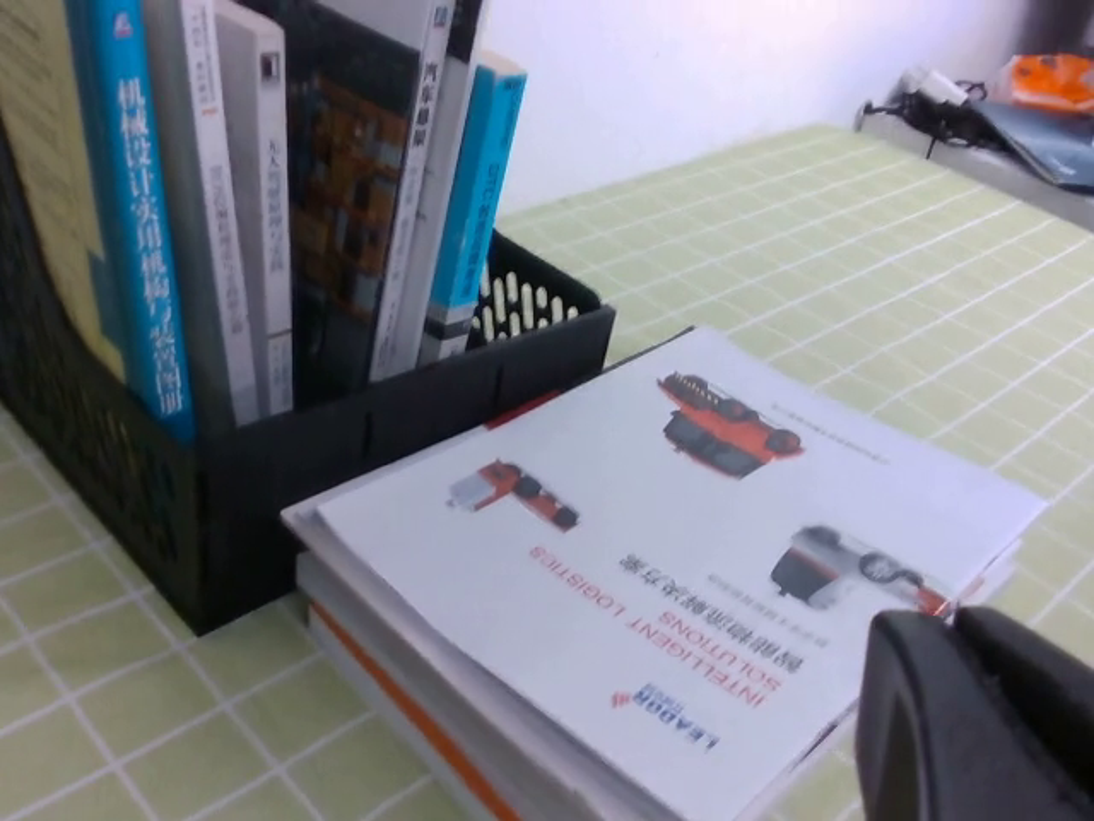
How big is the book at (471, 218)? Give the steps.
Physical span ~ 14.1 cm
Opposite edges: (442, 359), (504, 59)
Apparent span = sqrt((504 - 442)**2 + (359 - 59)**2) = 306 px
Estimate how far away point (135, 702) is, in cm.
44.5
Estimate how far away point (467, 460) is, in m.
0.502
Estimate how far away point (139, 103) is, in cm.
36.8
